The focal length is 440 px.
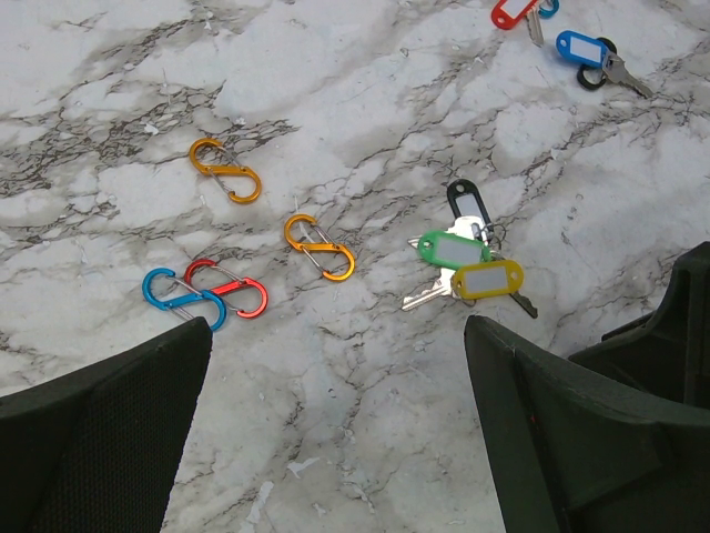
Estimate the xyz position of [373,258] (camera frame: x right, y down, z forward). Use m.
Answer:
(0.009, -0.009, 0.277)

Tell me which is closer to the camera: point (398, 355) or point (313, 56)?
point (398, 355)

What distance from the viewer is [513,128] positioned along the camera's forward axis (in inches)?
12.51

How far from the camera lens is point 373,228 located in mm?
282

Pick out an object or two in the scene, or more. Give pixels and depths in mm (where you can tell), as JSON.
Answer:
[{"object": "red-tagged", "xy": [514, 11]}, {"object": "blue-tagged key", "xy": [581, 48], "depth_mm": 329}]

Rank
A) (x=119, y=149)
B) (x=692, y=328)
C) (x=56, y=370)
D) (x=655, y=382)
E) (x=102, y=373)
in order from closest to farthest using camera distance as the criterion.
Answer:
(x=102, y=373), (x=692, y=328), (x=655, y=382), (x=56, y=370), (x=119, y=149)

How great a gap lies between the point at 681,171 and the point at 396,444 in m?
0.303

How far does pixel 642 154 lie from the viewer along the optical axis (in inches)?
13.10

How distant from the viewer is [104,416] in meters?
0.086

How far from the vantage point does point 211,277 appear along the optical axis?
0.258m

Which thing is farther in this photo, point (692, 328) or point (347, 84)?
point (347, 84)

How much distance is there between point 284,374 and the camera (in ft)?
0.828

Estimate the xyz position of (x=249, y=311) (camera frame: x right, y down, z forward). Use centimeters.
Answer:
(-6.5, 2.3, 25.7)

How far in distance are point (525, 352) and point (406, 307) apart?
167mm

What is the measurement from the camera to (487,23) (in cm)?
33.6

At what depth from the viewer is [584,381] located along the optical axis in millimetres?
88

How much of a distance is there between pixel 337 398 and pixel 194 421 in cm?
8.0

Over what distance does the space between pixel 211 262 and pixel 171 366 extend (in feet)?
0.485
